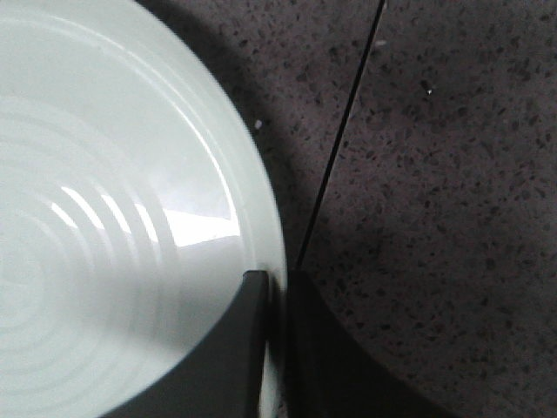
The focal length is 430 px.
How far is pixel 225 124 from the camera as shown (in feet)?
0.387

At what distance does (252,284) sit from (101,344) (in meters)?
0.056

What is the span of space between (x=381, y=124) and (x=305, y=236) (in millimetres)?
39

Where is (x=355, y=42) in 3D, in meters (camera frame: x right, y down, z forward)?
(0.022, -0.043, 0.120)

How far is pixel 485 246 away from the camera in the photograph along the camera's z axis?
124mm

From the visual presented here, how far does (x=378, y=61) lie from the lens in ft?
0.396

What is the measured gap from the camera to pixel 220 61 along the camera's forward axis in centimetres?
12.2

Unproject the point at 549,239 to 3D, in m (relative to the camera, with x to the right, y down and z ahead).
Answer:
(0.077, 0.012, 0.123)

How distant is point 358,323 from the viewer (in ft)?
0.421

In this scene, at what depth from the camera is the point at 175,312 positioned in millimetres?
126

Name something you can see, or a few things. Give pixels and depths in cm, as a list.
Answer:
- plate (112, 200): 12.3 cm

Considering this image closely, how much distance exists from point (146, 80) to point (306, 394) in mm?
90

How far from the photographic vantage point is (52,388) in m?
0.131

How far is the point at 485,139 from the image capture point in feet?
0.397
